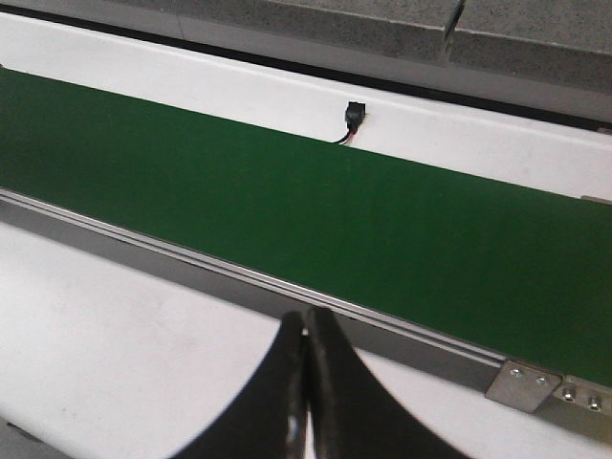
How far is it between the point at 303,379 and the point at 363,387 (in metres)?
0.01

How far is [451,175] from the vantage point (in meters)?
0.39

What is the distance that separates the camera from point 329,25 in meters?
0.53

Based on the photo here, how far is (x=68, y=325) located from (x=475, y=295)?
0.34 m

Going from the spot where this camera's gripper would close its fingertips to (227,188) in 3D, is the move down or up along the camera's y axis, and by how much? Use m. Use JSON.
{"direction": "up", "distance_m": 0.057}

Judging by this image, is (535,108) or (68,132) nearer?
(68,132)

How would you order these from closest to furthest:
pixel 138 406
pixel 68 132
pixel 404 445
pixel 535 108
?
pixel 404 445, pixel 138 406, pixel 68 132, pixel 535 108

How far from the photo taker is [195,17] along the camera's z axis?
2.007 ft

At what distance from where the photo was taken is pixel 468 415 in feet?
1.12

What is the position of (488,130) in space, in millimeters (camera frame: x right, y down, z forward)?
(203, -97, 521)

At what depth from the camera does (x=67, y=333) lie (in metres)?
0.41

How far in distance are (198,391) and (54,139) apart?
0.934 feet

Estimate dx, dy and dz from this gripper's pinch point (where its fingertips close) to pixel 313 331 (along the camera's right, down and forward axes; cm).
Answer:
(-0.1, -0.8, -1.8)

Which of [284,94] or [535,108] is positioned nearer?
[535,108]

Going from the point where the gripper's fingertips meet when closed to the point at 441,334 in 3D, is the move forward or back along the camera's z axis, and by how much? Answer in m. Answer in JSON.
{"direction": "forward", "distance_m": 0.194}

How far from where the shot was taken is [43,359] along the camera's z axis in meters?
0.40

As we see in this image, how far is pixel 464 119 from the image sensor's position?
1.755 feet

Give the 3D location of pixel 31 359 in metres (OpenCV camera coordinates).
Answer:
(-0.227, 0.117, 0.396)

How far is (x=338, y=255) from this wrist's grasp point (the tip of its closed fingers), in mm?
238

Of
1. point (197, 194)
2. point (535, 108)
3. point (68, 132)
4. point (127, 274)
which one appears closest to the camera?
point (197, 194)

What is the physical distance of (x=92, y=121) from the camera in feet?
1.56

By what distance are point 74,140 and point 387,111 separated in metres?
0.34

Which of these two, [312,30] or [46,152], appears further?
[312,30]

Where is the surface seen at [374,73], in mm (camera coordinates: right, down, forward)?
(86, -177, 575)

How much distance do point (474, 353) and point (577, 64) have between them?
313mm

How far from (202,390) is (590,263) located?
0.30m

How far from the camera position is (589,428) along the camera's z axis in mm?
329
